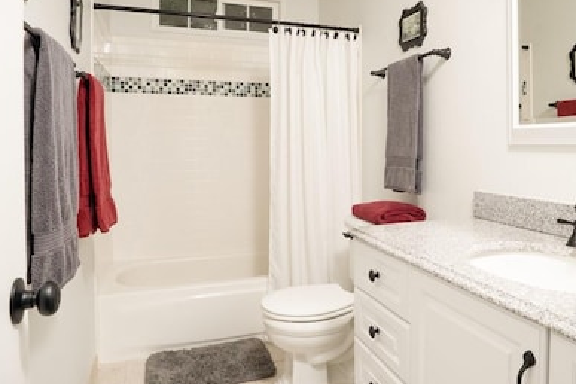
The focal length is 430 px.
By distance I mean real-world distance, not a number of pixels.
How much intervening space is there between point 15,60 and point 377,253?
3.44ft

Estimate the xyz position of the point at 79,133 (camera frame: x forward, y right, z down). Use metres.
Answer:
(1.82, -0.81, -0.24)

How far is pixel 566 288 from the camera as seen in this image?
1.12 metres

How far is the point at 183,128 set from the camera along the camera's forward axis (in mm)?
3268

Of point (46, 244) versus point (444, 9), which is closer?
point (46, 244)

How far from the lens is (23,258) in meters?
0.82

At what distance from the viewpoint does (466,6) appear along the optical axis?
1694 mm

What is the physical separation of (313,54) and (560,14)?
54.3 inches

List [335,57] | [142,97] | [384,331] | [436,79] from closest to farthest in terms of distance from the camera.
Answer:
[384,331], [436,79], [335,57], [142,97]

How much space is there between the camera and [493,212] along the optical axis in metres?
1.60

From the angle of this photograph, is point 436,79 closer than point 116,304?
Yes

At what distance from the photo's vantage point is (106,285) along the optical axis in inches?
109

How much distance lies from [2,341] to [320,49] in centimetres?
212

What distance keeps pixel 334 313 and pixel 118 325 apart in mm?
1304

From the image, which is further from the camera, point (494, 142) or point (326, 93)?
point (326, 93)

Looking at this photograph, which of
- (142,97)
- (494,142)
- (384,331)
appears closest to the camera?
(384,331)

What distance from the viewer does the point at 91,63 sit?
232 cm

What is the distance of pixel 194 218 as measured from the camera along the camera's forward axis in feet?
11.0

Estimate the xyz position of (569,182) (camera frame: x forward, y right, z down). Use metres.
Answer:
(1.30, 0.91, -0.03)

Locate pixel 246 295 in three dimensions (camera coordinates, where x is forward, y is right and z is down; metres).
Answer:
(2.68, -0.23, 0.60)

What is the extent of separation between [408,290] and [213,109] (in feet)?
8.03

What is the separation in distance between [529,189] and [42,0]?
5.69 feet

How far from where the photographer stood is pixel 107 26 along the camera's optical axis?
2968 mm
